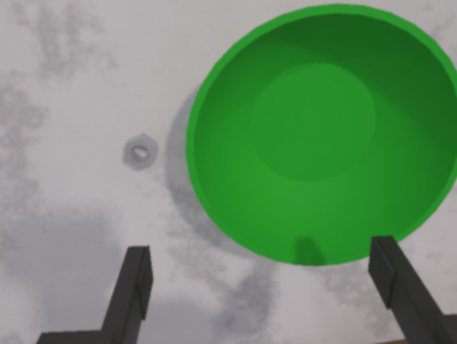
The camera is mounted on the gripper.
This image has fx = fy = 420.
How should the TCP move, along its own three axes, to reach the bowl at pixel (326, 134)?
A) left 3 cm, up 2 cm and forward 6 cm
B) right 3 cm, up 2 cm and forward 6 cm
B
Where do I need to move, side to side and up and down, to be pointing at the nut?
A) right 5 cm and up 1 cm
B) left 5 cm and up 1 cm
B
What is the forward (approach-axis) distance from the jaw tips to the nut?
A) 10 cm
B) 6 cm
B
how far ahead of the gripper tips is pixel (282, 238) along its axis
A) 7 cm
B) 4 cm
B
